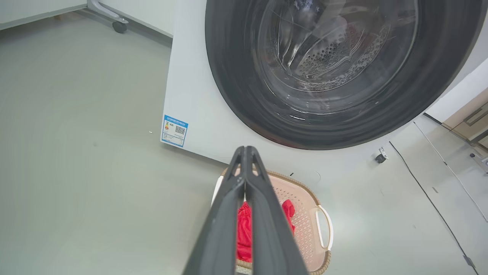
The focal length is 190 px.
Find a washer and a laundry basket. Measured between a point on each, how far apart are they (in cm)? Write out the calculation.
Washer: pixel (304, 76), depth ≈ 43.6 cm
Laundry basket: pixel (292, 190), depth ≈ 54.5 cm
Gap in the image plane ≈ 29.3 cm
Depth gap = 54.5 − 43.6 = 10.9 cm
Straight-line distance = √(gap in the image plane² + depth gap²) = √(29.3² + 10.9²) = 31.3 cm
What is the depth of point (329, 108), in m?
0.459
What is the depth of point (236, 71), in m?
0.396
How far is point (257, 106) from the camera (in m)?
0.442
